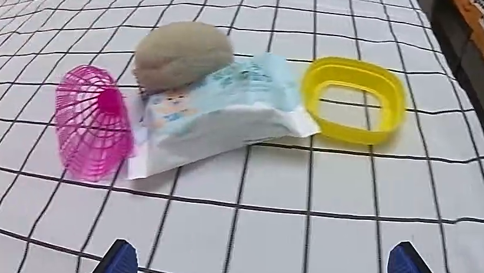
<question>If the beige plush ball and the wipes packet @ [251, 100] swapped places, which one would move leftward in the picture, the wipes packet @ [251, 100] or the beige plush ball?</question>
<answer>the wipes packet</answer>
<question>If the gripper drifted off the wipes packet @ [251, 100] and ended up over the beige plush ball, which way did it drift, right or left?</question>
<answer>left</answer>
<question>In a horizontally flipped, selfie-style version of this photo, is the pink plastic shuttlecock on the right or left?</question>
<answer>right</answer>
